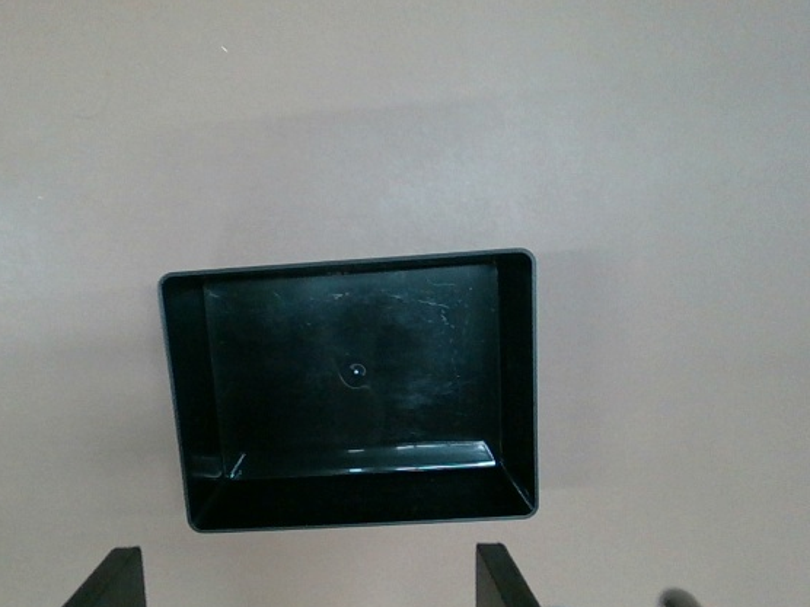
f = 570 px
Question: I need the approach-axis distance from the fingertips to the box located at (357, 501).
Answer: 37.9 centimeters

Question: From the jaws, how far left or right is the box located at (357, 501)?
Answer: 2.4 centimeters to the right

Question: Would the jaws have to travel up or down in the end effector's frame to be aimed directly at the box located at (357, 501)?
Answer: down

